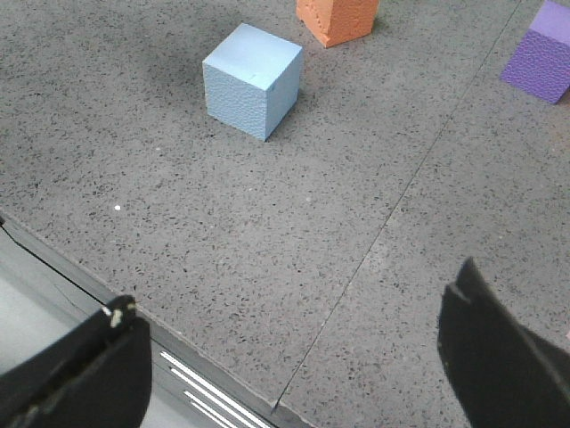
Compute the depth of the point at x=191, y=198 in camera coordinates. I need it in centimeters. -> I'd estimate 34.6 cm.
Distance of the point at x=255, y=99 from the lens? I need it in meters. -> Depth: 0.347 m.
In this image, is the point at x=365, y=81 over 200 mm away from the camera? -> Yep.
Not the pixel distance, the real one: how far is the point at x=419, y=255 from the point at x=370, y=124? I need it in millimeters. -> Approximately 135 mm.
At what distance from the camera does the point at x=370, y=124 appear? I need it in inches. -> Its depth is about 15.9 in.
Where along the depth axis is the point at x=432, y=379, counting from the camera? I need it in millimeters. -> 284 mm, roughly.
